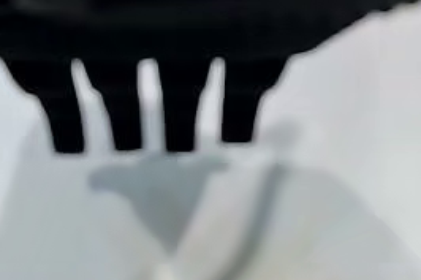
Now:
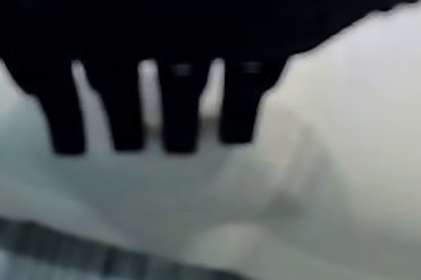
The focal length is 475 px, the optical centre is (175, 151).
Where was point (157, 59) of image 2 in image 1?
on the gripper
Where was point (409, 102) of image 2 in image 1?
out of view
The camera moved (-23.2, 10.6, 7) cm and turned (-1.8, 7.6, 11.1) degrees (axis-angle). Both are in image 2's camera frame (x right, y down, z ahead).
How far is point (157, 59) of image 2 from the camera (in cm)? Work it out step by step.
In image 1: it moves with the camera, so can't triangulate
Estimated depth ≈ 7.6 cm
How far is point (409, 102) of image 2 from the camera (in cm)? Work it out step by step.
In image 1: out of view, so can't triangulate
Estimated depth ≈ 19.4 cm
